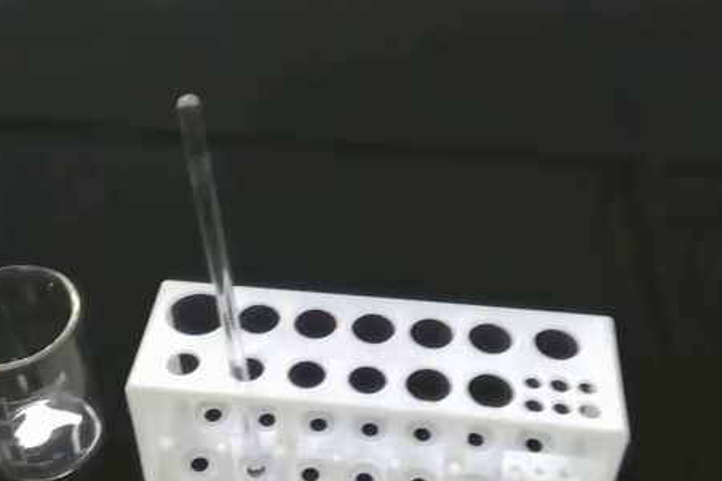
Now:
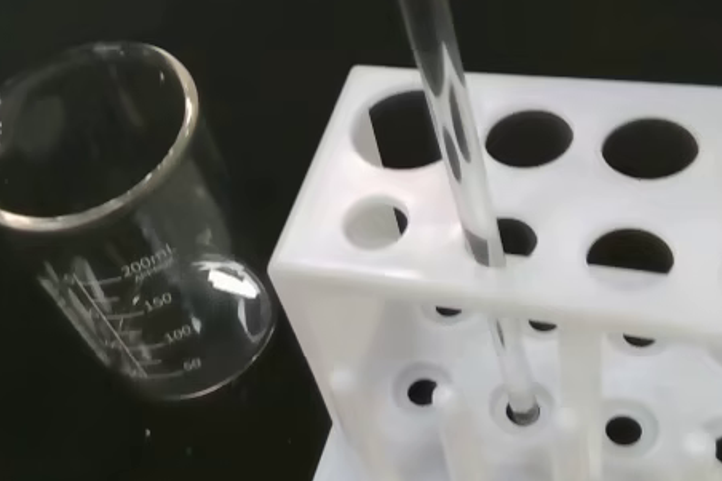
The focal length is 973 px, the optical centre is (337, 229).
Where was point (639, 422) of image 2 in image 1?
[318, 470]
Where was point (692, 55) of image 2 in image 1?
[345, 266]
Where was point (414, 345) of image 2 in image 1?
[194, 439]
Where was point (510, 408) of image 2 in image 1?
[249, 468]
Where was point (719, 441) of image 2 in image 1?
[358, 476]
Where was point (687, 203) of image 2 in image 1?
[333, 348]
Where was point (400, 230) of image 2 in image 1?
[195, 366]
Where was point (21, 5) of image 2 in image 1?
out of view
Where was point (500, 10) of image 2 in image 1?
[235, 234]
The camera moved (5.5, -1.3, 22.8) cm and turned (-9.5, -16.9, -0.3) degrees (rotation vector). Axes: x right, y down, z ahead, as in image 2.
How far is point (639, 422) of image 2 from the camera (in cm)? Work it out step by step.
Match in image 1: (318, 470)
Lens distortion: small
Corrected for the turn = (318, 470) rotated by (9.5, 16.9, 0.3) degrees = (608, 309)
Disparity in y = 309 - 422 = -113 px
Pixels from centre = 309 - 229 = 80 px
Depth = (focal length · move down - pixels from centre · move ahead) / disparity = (973 · (-1.3) - 80 · 22.8) / (-113) = (-1264.9 - 1824) / (-113) = -3088.9 / (-113) = 27.3 cm
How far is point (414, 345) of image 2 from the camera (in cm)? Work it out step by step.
Match in image 1: (194, 439)
Lens distortion: small
Corrected for the turn = (194, 439) rotated by (9.5, 16.9, 0.3) degrees = (483, 273)
Disparity in y = 273 - 345 = -72 px
Pixels from centre = 273 - 229 = 44 px
Depth = (focal length · move down - pixels from centre · move ahead) / disparity = (973 · (-1.3) - 44 · 22.8) / (-72) = (-1264.9 - 1003.2) / (-72) = -2268.1 / (-72) = 31.5 cm
